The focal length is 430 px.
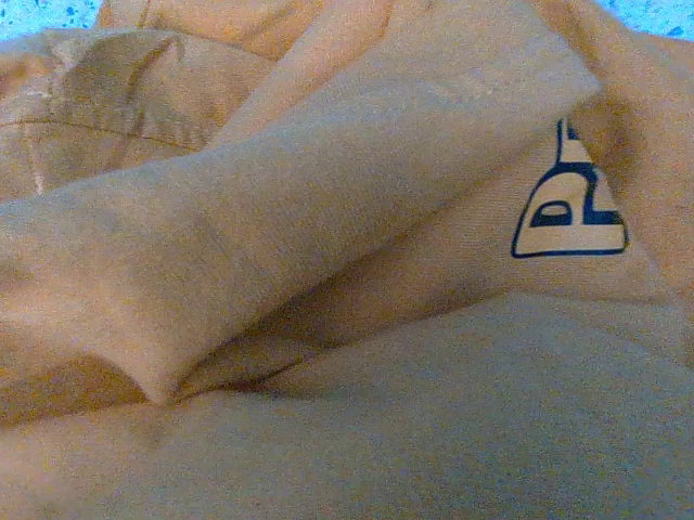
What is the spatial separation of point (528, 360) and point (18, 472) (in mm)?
84

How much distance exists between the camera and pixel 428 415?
68 millimetres

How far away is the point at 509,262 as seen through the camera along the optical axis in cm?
9.6

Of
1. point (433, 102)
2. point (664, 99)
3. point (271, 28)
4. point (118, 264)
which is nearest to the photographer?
point (118, 264)

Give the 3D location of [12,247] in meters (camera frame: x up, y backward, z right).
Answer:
(0.002, -0.059, -0.047)

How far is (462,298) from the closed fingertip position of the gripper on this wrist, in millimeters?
36

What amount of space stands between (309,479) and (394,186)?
49 millimetres

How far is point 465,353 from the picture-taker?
0.261ft

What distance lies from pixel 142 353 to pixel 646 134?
0.13m

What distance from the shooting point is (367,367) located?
0.261 ft

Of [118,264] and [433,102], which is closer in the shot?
[118,264]

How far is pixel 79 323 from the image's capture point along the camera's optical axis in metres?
0.06

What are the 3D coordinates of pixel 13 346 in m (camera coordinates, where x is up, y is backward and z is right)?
(-0.012, -0.063, -0.051)

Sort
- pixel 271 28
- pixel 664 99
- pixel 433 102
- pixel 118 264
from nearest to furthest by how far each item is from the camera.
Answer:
pixel 118 264 < pixel 433 102 < pixel 664 99 < pixel 271 28

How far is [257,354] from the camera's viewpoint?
8.0cm

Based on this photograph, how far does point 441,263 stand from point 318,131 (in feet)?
0.13

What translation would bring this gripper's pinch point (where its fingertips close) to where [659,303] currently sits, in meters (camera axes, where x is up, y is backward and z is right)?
(0.026, 0.000, 0.068)

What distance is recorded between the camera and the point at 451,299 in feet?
0.31

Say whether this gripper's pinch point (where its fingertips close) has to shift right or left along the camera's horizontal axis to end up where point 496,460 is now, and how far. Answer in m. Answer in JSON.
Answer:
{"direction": "right", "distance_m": 0.021}

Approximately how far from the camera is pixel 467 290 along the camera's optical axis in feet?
0.31

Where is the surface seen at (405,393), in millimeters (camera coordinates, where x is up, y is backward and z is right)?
(-22, -73, 10)

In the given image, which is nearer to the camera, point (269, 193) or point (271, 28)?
point (269, 193)

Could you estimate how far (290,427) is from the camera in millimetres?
66

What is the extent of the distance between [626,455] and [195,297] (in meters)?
0.07

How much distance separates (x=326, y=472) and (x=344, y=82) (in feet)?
0.24

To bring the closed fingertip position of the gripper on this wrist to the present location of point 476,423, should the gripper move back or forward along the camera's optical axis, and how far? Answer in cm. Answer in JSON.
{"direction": "back", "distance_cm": 2.6}
